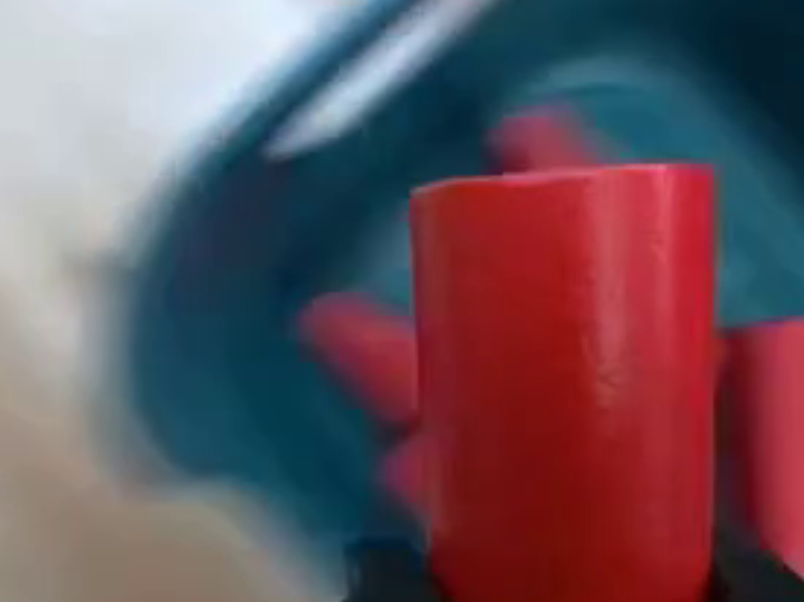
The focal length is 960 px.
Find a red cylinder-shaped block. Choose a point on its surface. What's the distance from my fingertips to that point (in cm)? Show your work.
Where the fingertips would meet: pixel (517, 591), depth: about 10.9 cm
Red cylinder-shaped block: pixel (562, 255), depth: about 7.9 cm
Ahead = object depth - fingertip depth = 7.9 - 10.9 = -3.0 cm
Right of the fingertips: about 0.1 cm
Down from the fingertips: about -3.3 cm
Distance = sqrt(ahead^2 + right^2 + down^2) = sqrt((-3.0)^2 + 0.1^2 + (-3.3)^2) = 4.5 cm
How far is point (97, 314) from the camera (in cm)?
21.0
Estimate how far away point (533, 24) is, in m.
0.18
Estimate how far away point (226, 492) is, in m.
0.21
